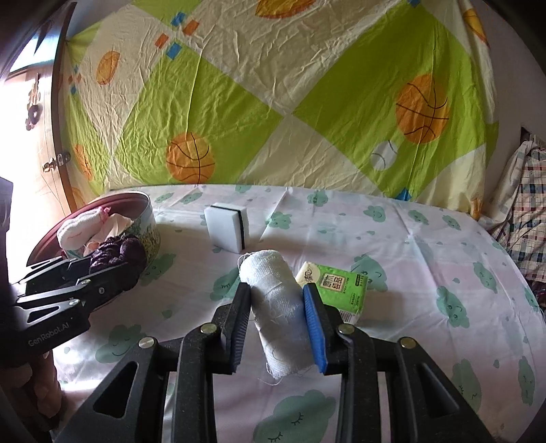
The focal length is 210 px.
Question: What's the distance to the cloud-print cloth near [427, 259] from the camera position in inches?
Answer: 9.4

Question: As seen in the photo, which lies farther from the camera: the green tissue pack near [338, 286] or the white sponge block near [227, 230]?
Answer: white sponge block

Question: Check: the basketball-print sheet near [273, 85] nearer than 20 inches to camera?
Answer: Yes.

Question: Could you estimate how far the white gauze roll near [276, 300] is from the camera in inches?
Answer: 4.2

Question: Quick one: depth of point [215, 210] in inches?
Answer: 10.2

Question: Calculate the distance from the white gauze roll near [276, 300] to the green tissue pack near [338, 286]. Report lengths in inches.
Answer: 3.6

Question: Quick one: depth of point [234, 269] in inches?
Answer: 9.6

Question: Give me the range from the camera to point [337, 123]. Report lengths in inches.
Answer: 14.7

